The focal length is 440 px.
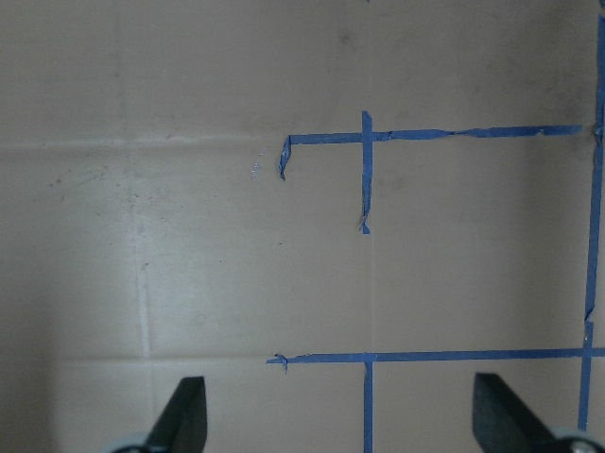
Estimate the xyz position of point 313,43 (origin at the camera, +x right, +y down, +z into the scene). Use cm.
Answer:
(0.9, -18.7, 44.8)

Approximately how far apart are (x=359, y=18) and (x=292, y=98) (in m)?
0.10

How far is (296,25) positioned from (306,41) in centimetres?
2.0

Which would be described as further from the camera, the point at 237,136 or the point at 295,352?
the point at 295,352

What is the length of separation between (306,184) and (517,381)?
323mm

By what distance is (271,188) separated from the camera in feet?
1.54

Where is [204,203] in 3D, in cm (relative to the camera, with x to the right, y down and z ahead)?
(-10.7, -2.5, 47.2)

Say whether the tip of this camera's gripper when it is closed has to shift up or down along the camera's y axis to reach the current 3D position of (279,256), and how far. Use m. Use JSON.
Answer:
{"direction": "up", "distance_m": 0.025}

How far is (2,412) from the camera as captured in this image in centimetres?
50.9

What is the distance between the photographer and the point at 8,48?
454mm

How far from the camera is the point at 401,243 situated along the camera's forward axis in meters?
0.47

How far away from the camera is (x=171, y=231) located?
0.48 m

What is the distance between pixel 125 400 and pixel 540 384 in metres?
0.47

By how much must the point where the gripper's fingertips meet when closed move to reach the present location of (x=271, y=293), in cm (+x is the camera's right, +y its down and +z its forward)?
(-4.8, 1.6, 32.3)

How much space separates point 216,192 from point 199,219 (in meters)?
0.04

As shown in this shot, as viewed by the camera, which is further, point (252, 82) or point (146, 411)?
point (146, 411)

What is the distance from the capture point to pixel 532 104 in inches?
17.78

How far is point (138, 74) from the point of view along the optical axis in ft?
1.49

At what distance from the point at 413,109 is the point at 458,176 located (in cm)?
8.5

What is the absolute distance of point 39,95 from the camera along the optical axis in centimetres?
46.0

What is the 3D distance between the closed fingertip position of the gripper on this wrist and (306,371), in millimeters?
351

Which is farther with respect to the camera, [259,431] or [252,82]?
[259,431]

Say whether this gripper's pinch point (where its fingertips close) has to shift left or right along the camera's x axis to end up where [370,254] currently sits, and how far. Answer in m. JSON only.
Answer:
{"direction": "right", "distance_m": 0.059}

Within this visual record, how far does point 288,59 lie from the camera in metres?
0.45

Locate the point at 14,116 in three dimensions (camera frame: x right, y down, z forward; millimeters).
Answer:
(-307, -117, 463)
